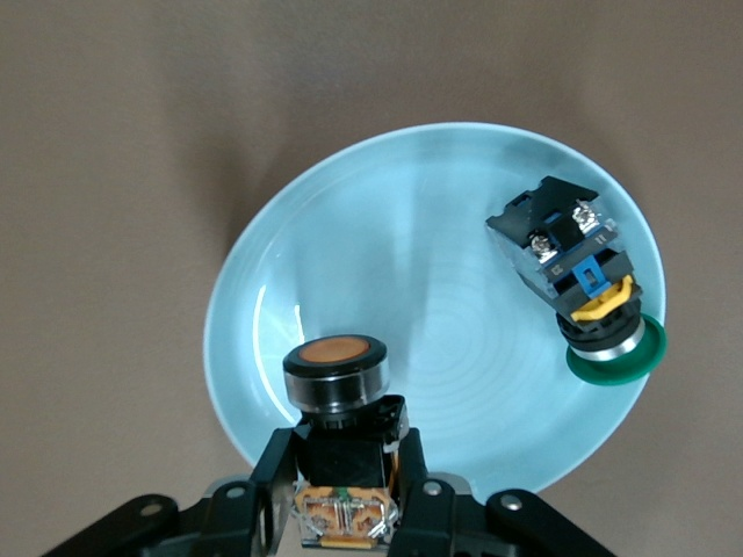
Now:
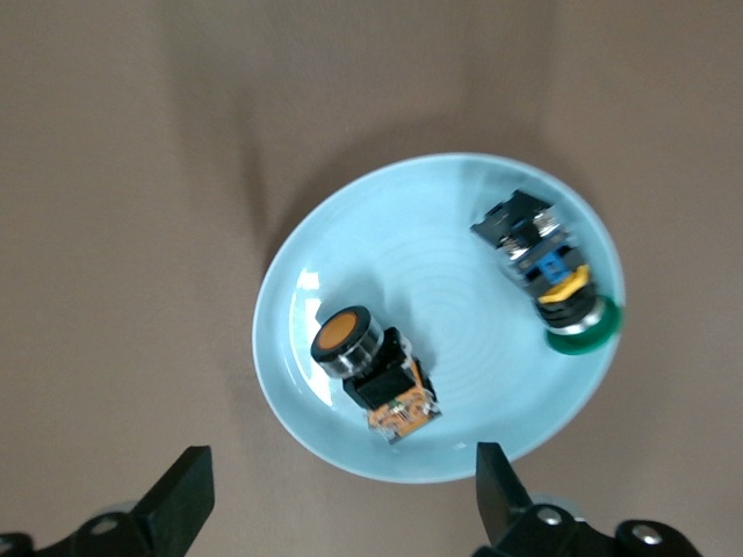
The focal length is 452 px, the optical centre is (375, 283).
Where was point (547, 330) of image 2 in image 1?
[570, 351]
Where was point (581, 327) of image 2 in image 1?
[614, 353]
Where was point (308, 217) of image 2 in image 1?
[280, 193]
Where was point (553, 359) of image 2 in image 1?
[572, 386]
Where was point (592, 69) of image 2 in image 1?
[655, 26]
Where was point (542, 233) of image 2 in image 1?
[583, 232]
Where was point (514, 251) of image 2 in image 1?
[544, 252]
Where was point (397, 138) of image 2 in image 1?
[402, 100]
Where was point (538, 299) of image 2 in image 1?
[569, 315]
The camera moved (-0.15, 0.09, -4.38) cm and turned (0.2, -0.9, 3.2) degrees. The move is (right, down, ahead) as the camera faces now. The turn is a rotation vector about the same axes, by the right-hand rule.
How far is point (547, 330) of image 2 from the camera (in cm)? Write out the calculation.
In image 1: (570, 351)
Lens distortion: small
Without the rotation = (570, 351) rotated by (-0.2, 0.9, -3.2) degrees = (582, 342)
Shift in x = 582 - 547 = 35 px
Pixels from centre = 582 - 375 = 207 px
Depth = (focal length * move right - pixels from centre * move ahead) / shift = (452 * (-0.15) - 207 * (-4.38)) / 35 = (-67.8 - (-906.66)) / 35 = 838.86 / 35 = 24.0 cm
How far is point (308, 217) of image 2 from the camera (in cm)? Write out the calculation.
In image 1: (280, 193)
Lens distortion: small
Without the rotation = (280, 193) rotated by (-0.2, 0.9, -3.2) degrees = (283, 200)
Shift in x = 283 - 308 = -25 px
Pixels from centre = 283 - 375 = -92 px
Depth = (focal length * move right - pixels from centre * move ahead) / shift = (452 * (-0.15) - (-92) * (-4.38)) / (-25) = (-67.8 - 402.96) / (-25) = -470.76 / (-25) = 18.8 cm
